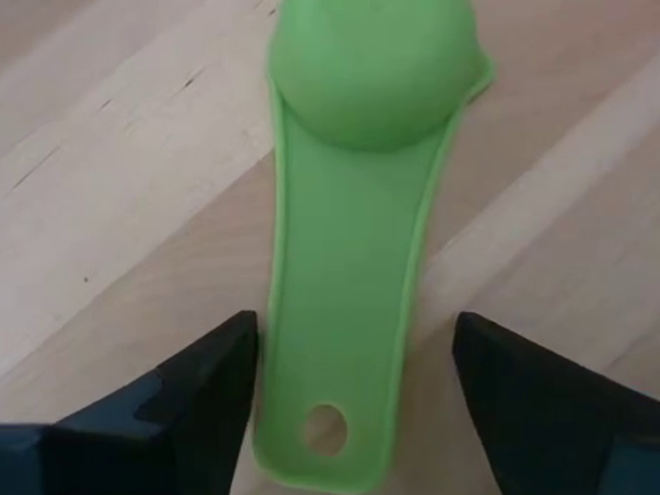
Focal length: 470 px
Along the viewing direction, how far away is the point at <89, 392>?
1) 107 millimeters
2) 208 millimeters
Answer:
1) 107 millimeters
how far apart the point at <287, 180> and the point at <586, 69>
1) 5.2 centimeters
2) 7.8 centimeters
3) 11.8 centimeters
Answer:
2) 7.8 centimeters
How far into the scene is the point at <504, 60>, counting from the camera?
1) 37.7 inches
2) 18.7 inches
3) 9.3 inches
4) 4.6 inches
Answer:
4) 4.6 inches
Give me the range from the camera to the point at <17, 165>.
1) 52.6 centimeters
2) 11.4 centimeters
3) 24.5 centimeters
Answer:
2) 11.4 centimeters
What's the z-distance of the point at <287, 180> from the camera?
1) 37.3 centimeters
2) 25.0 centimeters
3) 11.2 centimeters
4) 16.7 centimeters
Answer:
3) 11.2 centimeters
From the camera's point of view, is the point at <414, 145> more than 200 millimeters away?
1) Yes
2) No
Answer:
2) No
